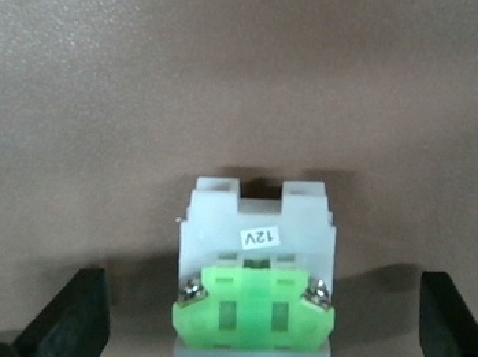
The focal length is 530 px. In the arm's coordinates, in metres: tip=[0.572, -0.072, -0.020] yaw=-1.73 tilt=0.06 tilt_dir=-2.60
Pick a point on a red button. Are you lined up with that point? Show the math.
Red button: at (256, 320)
Spot straight below the gripper: (264, 301)
Error right in the picture ≈ 0.000 m
Error up in the picture ≈ 0.016 m, ignoring height (the point only appears below the landing spot because of the viewpoint)
Picture right, in the arm's axes = (cos(yaw), sin(yaw)) = (cos(-1.73), sin(-1.73)) = (-0.159, -0.987)
Picture up, in the arm's axes = (-sin(yaw), cos(yaw)) = (0.987, -0.159)
Move = error right × picture right + error up × picture up = 0.000 × (-0.159, -0.987) + 0.016 × (0.987, -0.159) = (0.016, -0.003) m
Target = tip + move = (0.572, -0.072) + (0.016, -0.003) = (0.588, -0.075) m
Distance to move = √(0.016² + (-0.003)²) = 0.016 m
Lined up (within 0.02 m)? 0.016 < 0.02, so yes
